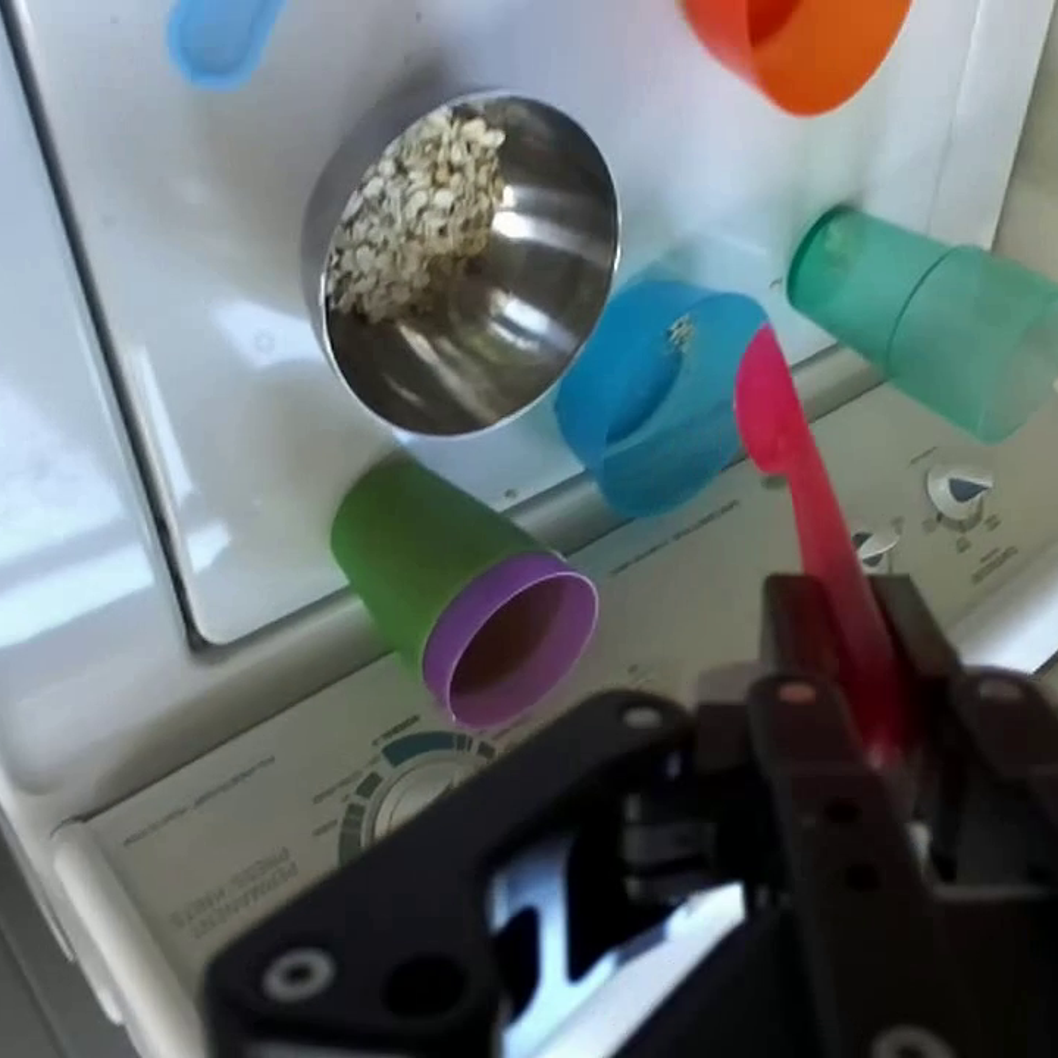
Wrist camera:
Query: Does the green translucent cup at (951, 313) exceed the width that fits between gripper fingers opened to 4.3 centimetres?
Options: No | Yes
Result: Yes
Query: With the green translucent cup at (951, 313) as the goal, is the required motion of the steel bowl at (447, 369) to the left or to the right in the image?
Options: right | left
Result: right
